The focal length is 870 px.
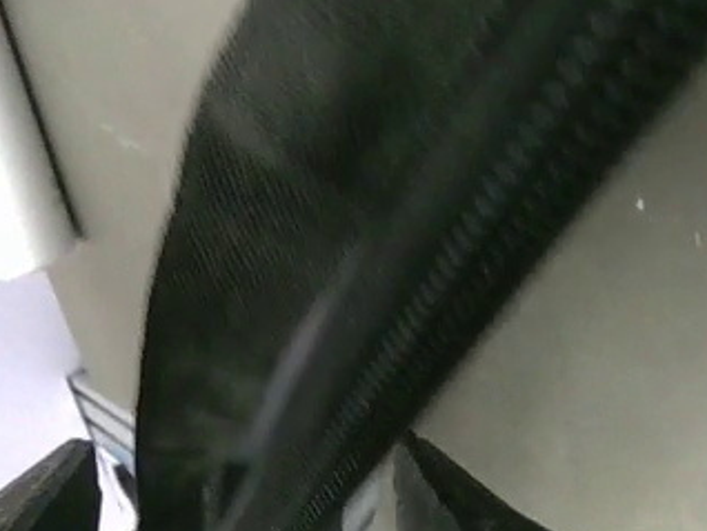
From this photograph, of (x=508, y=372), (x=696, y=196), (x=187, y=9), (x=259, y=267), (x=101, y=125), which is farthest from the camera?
(x=101, y=125)

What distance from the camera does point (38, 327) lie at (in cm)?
73.5

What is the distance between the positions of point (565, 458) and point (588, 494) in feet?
0.041

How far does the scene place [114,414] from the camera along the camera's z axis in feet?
2.228

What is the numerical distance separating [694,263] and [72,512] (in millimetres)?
152

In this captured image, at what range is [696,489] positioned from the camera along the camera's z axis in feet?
0.770

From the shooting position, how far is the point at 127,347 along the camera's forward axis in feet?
1.915

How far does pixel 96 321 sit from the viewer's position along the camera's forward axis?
617mm

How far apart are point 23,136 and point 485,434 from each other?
1.166 ft

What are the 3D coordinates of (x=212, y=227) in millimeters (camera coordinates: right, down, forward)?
(-20, -5, 124)

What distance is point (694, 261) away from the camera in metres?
0.208

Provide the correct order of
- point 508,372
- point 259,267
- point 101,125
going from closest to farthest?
point 259,267
point 508,372
point 101,125

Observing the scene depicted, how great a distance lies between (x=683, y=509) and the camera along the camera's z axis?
9.49 inches

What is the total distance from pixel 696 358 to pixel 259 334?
135mm

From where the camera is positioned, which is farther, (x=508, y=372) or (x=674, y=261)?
(x=508, y=372)

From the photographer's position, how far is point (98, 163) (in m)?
0.481

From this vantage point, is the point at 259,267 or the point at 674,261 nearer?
the point at 259,267

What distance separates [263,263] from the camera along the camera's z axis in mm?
120

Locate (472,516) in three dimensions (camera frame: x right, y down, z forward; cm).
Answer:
(1.4, 3.1, 10.7)

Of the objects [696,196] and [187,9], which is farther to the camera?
[187,9]

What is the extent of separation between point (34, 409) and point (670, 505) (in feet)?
2.044

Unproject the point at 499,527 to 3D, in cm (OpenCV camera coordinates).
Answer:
(1.7, 3.1, 10.3)

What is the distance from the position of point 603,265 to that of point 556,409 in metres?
0.056
